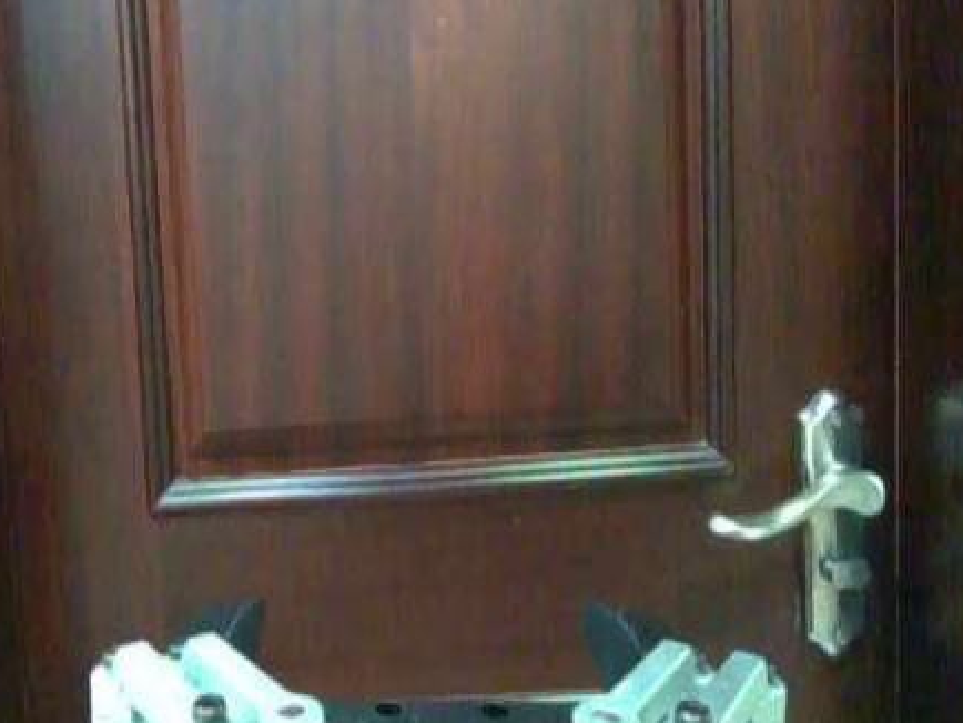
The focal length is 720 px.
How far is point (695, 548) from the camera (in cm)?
53.5
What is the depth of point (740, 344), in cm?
52.9
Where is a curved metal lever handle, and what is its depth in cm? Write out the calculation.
Position in the image: (846, 489)
Edges: (707, 524), (883, 485)
Size in the image = √((883 - 707)² + (524 - 485)²) = 180 px
Physical size ≈ 11.6 cm
Depth = focal length × physical size / size in the image = 720 × 11.6 / 180 = 46.4 cm
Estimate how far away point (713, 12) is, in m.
0.52
